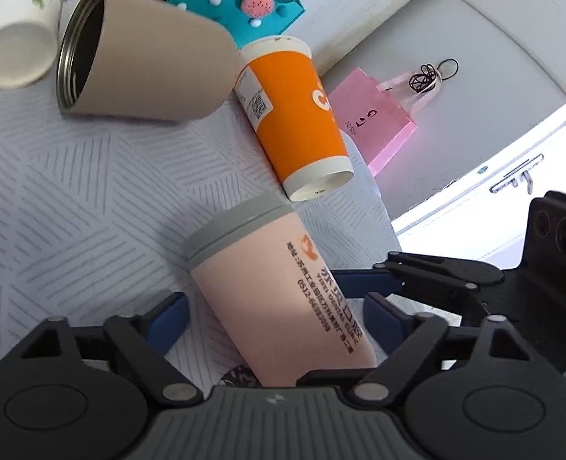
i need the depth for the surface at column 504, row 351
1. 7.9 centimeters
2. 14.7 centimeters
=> 1
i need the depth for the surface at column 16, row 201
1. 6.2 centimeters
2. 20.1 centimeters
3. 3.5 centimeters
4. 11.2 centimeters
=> 4
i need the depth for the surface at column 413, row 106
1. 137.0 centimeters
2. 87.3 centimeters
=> 2
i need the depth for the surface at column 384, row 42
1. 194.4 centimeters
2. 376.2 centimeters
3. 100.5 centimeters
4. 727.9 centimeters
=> 3
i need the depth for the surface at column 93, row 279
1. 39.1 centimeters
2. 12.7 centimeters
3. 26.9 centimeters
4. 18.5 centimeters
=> 2
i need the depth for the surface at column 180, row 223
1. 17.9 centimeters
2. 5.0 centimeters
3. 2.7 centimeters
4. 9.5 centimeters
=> 1
